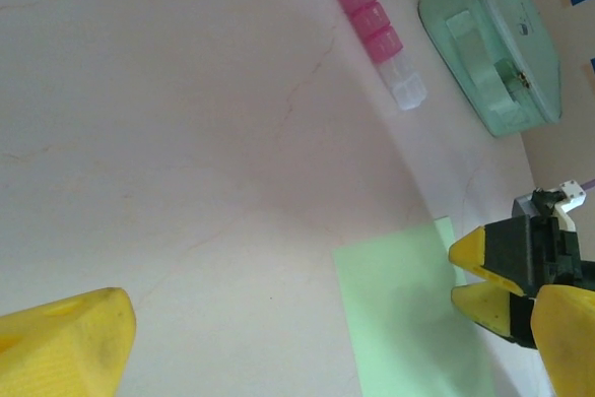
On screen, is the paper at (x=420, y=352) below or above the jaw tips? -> below
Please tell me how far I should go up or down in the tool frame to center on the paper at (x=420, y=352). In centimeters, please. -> 23.1 cm down
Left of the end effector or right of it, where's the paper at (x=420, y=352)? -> right
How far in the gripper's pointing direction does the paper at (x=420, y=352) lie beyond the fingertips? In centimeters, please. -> 17.1 cm
